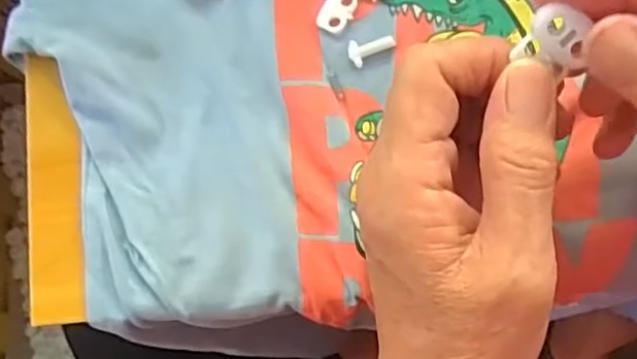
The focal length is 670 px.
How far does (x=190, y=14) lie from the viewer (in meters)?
0.296

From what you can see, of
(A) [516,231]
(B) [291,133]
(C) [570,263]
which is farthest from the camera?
(B) [291,133]

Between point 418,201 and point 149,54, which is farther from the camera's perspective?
point 149,54

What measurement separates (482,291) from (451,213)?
2.5cm

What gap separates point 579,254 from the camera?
24.4 cm

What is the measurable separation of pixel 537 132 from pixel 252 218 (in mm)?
126

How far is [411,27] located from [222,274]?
4.96 inches

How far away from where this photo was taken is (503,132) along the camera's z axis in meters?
0.192

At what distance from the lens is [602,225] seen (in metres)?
0.243

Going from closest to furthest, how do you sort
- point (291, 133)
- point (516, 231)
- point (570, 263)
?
1. point (516, 231)
2. point (570, 263)
3. point (291, 133)

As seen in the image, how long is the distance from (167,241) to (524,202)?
0.497 feet

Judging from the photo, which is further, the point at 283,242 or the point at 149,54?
the point at 149,54

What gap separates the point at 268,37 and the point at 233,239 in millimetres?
85

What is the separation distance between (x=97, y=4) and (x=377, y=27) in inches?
4.59

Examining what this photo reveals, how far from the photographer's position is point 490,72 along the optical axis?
0.198 metres

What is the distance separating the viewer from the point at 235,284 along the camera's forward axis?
0.271 m

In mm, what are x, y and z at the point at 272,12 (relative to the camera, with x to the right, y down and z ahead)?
(-18, -69, 289)

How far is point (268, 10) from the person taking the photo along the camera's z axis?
0.289 metres

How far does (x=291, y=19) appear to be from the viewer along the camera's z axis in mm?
286

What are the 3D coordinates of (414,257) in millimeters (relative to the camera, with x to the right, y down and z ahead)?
(28, 23, 192)

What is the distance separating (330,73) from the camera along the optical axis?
0.914ft

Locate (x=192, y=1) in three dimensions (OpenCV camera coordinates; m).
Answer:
(-0.051, -0.074, 0.297)

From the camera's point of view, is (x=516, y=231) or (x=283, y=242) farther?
(x=283, y=242)
